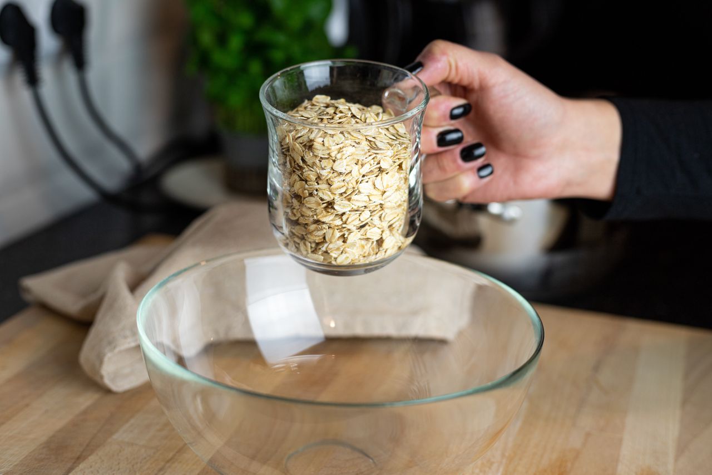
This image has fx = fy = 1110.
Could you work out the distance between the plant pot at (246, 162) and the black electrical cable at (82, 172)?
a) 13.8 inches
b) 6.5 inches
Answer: b
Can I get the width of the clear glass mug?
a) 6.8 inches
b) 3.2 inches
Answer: b
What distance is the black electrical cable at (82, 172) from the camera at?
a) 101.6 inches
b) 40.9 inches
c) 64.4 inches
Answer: b
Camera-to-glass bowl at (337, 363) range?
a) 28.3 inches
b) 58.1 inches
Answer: a
